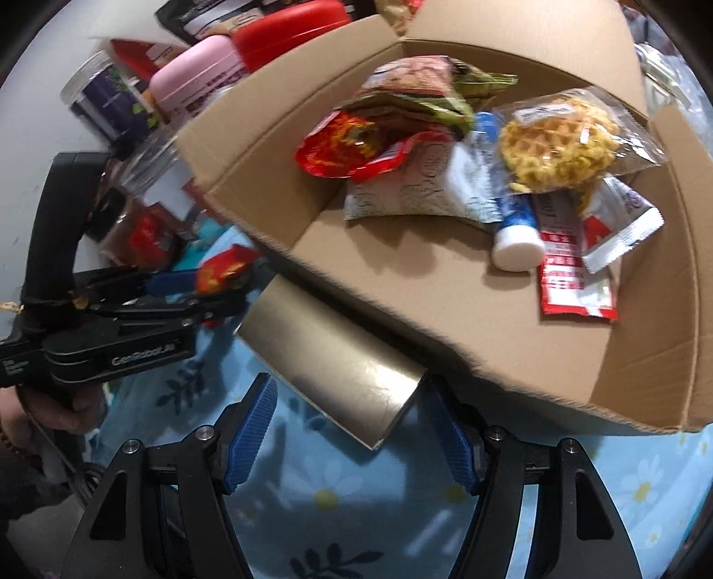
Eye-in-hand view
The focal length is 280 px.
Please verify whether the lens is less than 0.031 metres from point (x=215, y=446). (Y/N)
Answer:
N
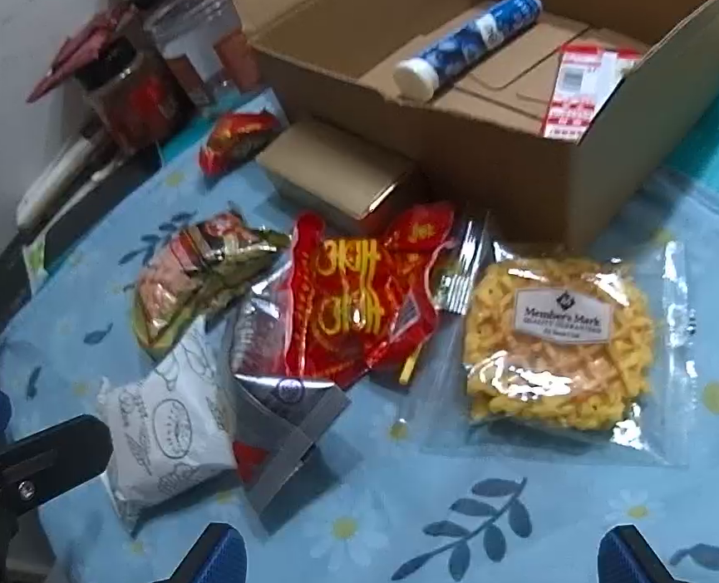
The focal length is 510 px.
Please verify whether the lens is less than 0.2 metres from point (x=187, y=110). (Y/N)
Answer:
N
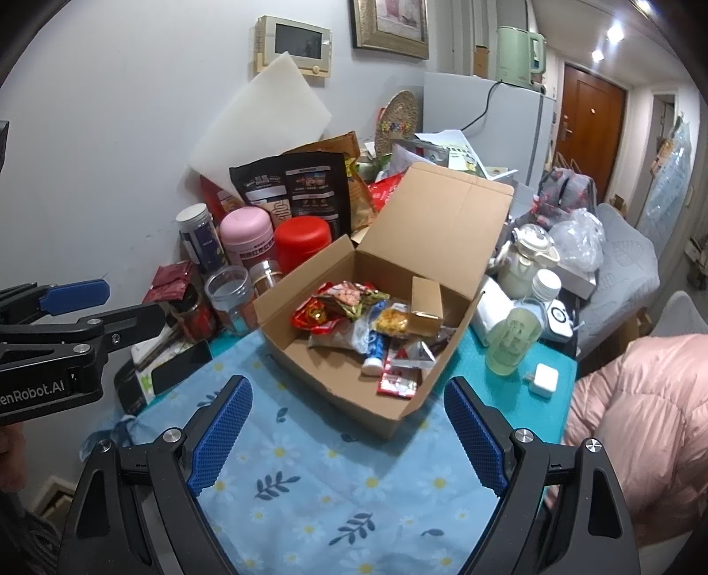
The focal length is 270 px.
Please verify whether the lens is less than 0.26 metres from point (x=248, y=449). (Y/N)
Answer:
N
